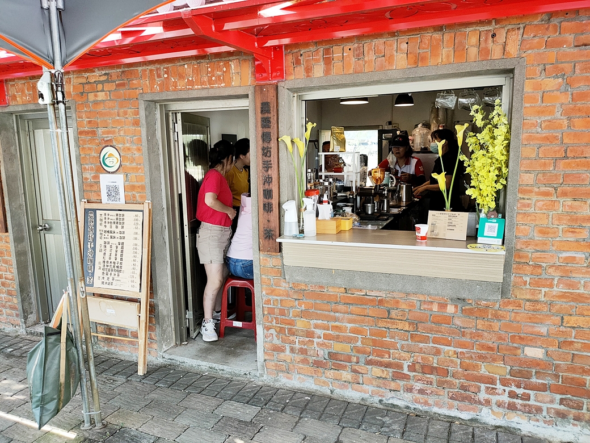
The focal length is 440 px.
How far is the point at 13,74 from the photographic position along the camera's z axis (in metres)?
4.05

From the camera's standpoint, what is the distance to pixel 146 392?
365cm

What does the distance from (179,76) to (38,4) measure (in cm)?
116

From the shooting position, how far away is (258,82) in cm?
330

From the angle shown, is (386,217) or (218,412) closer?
(218,412)

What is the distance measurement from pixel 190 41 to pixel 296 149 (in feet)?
3.62

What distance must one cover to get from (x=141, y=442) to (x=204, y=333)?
1.44m

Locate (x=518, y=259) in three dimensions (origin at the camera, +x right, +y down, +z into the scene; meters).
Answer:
(1.44, 0.24, 2.83)

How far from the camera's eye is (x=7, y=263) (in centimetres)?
475

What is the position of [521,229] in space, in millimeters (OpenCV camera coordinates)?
(1444, 52, 2793)

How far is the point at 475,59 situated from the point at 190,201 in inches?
115

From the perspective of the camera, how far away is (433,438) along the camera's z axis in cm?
296

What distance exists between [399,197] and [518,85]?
2.69 meters

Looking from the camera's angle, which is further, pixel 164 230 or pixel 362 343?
pixel 164 230

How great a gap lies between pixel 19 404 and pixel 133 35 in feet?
9.93

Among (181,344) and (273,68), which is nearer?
(273,68)

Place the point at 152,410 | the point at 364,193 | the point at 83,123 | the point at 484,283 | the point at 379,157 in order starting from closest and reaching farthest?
the point at 484,283 → the point at 152,410 → the point at 83,123 → the point at 364,193 → the point at 379,157

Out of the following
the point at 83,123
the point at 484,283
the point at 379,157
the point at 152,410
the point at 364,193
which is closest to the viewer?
the point at 484,283

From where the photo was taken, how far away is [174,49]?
337 centimetres

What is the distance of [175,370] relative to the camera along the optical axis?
4035 mm

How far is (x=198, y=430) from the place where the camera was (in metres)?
3.14

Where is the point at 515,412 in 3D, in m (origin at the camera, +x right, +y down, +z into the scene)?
(1.50, 1.30, 2.98)

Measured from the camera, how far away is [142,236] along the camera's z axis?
3850 mm
